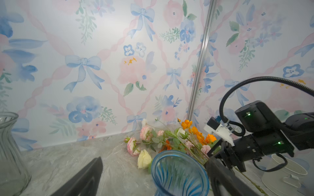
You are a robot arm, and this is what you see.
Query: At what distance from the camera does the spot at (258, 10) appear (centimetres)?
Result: About 60.5cm from the camera.
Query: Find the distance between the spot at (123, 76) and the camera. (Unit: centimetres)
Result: I'd estimate 63.0cm.
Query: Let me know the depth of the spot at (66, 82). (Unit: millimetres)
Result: The depth is 500mm.
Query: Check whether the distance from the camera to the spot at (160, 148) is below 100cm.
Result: Yep.
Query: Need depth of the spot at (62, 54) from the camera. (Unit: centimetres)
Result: Looks like 47.0cm.
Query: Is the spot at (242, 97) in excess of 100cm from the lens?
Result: Nope.
